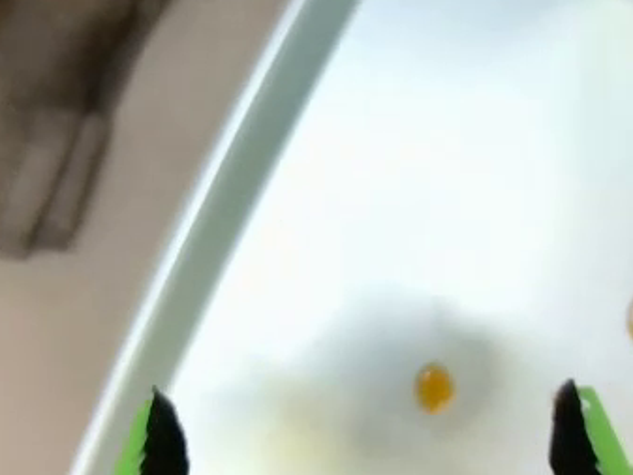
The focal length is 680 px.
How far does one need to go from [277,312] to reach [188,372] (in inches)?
1.51

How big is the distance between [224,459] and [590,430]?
16.0 centimetres

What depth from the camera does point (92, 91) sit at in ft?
0.78

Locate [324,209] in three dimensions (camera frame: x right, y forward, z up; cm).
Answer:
(0.3, 23.9, 1.0)

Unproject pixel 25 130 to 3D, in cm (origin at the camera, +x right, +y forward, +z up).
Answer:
(-10.6, 23.3, 3.8)

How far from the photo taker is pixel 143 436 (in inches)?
4.83

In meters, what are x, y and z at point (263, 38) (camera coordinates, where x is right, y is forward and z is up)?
(-0.019, 0.242, 0.072)

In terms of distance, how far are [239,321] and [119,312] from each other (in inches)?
1.81

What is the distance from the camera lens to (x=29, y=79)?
0.766ft

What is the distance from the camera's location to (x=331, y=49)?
237 mm

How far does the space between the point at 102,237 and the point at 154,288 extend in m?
0.04

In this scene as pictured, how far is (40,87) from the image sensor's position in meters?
0.23

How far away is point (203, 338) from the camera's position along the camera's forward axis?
0.783ft

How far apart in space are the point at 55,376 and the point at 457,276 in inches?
6.10

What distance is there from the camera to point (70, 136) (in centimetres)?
23.3

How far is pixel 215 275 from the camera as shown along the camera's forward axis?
237 millimetres

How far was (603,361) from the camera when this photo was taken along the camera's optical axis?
23.4 centimetres

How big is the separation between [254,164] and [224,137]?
0.062 ft
